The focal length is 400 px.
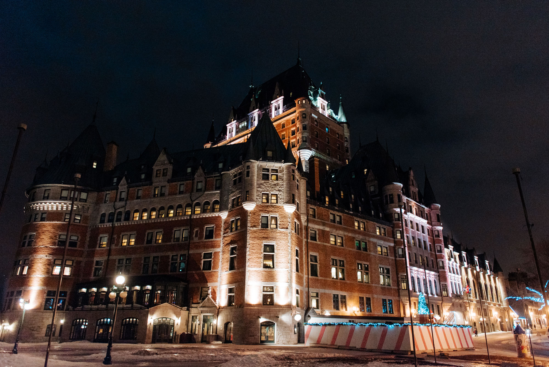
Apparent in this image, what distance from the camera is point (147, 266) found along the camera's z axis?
5059cm

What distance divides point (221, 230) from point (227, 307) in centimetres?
940

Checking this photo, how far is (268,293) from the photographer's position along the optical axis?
42.3m

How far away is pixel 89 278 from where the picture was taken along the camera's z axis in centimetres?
5147

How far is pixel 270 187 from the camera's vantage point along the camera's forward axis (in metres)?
46.7

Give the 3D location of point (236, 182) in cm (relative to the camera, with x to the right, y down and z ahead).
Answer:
(-455, -13, 4866)

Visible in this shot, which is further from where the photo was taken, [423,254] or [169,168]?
[423,254]

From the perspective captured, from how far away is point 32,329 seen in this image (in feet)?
153

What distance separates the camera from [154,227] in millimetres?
51969

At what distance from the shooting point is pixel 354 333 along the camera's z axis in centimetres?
3378

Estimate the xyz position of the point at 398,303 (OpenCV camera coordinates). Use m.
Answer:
(18.45, 17.70, 59.88)

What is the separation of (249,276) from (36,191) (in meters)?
33.2

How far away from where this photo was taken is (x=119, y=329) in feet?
143

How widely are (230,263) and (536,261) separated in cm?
3076

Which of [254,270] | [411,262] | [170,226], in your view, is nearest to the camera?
[254,270]

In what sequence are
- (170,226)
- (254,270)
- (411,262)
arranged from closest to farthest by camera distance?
(254,270)
(170,226)
(411,262)

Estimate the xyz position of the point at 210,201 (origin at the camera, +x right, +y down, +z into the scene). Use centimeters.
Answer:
(-807, 225, 5088)

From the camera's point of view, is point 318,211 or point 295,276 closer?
point 295,276

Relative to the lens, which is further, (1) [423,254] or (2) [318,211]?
(1) [423,254]

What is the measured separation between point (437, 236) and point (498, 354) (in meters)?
44.0

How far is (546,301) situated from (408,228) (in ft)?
156

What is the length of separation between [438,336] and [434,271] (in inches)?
1606

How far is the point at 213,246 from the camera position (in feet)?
159
